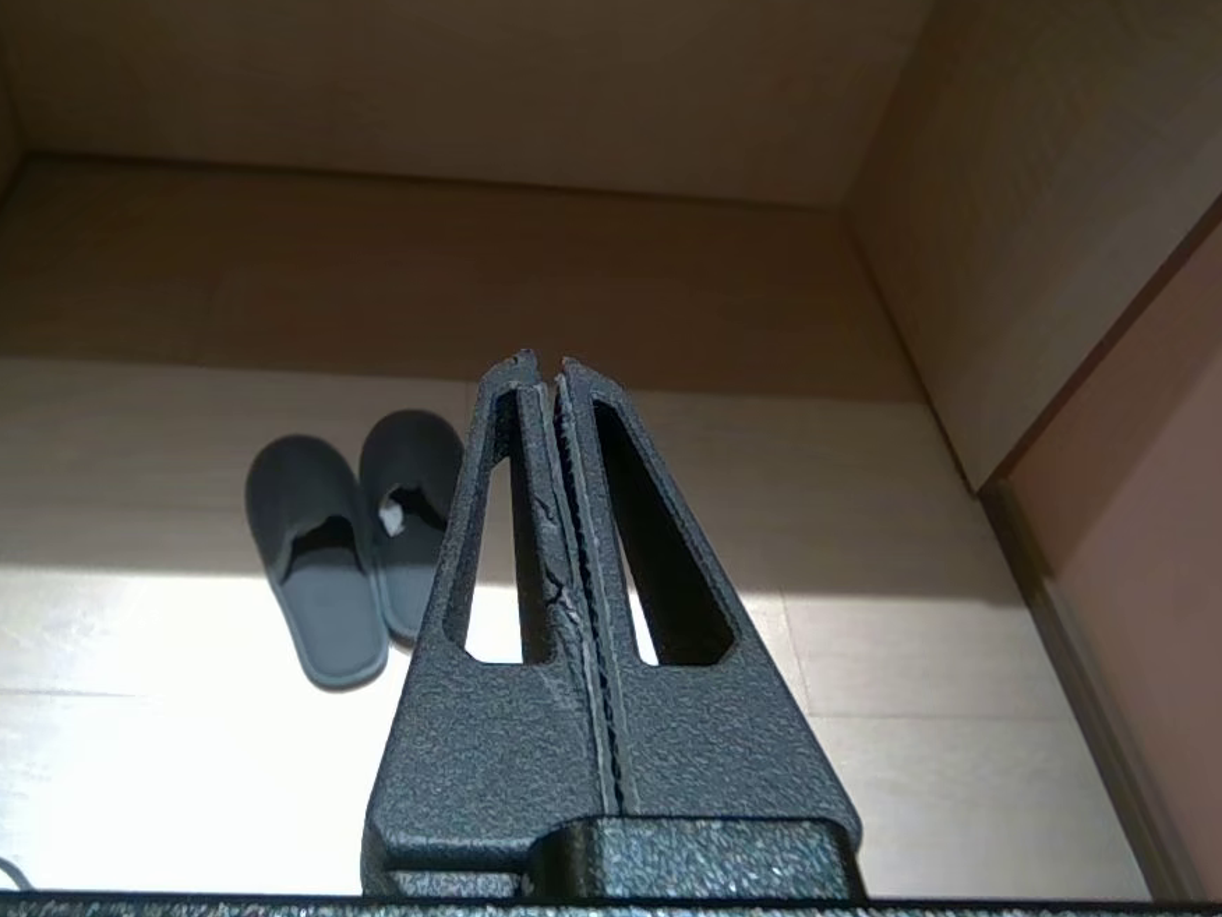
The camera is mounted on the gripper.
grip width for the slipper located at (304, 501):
9.3 cm.
